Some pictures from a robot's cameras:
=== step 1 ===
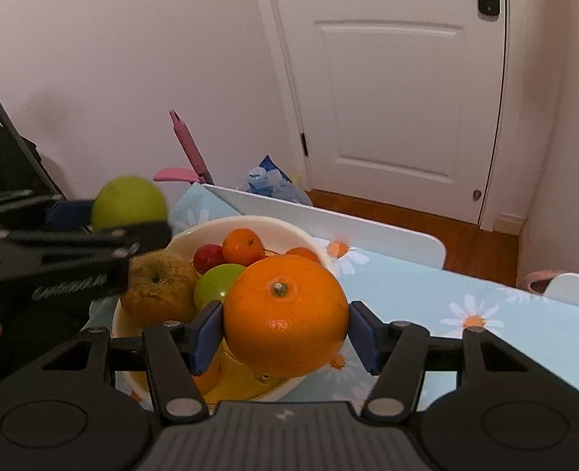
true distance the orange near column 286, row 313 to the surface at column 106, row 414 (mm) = 77
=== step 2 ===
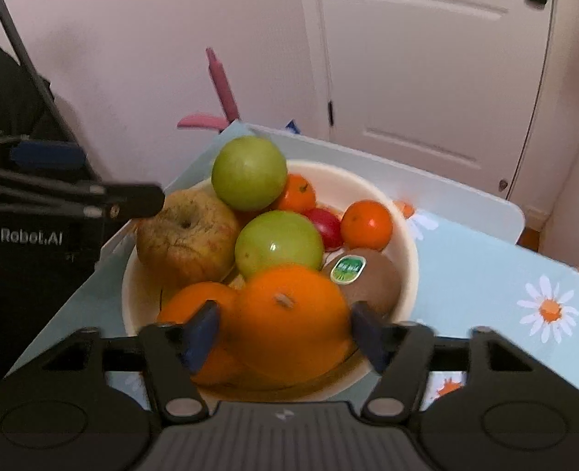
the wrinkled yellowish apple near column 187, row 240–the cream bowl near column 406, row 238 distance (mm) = 139
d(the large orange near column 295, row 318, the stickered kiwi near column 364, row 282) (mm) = 80
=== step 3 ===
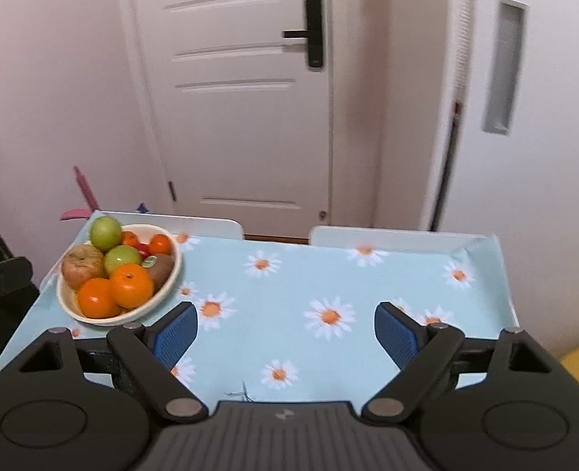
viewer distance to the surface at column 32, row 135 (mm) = 783
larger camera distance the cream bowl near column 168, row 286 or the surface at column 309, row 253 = surface at column 309, row 253
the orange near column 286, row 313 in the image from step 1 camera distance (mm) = 120
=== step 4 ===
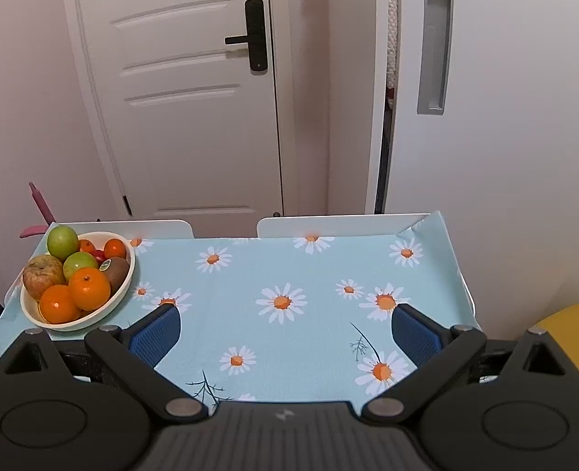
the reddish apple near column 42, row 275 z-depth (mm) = 391
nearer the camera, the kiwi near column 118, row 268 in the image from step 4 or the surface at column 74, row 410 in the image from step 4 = surface at column 74, row 410 in the image from step 4
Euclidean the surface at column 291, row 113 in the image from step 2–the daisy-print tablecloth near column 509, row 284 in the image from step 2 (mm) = 1121
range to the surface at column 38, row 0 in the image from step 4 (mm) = 766
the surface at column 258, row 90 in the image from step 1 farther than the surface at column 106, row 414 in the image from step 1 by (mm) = 1107
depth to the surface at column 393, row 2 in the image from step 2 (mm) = 854
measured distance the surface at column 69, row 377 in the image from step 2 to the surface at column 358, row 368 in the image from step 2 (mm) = 140
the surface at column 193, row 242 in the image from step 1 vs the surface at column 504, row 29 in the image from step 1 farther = surface at column 504, row 29 in the image from step 1
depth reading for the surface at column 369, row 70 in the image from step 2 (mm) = 1093
